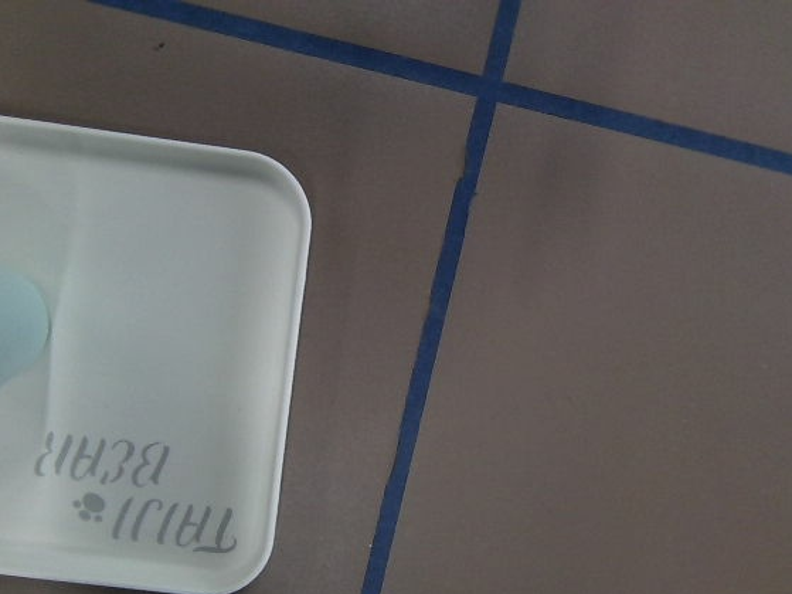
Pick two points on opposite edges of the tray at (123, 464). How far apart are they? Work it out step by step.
Physical size ≈ 22.3 cm
Edge pixels: (69, 580), (119, 133)
Size in pixels = √((119 − 69)² + (580 − 133)²) = 450 px
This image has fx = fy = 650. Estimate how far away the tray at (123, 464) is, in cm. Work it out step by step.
Distance = focal length × physical size ÷ size in pixels = 650 × 22.3 ÷ 450 = 32.2 cm
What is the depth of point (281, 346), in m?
0.33
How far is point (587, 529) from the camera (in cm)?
35.2
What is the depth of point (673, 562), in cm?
35.6
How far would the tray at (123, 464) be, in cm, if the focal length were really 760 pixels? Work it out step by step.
Distance = focal length × physical size ÷ size in pixels = 760 × 22.3 ÷ 450 = 37.7 cm
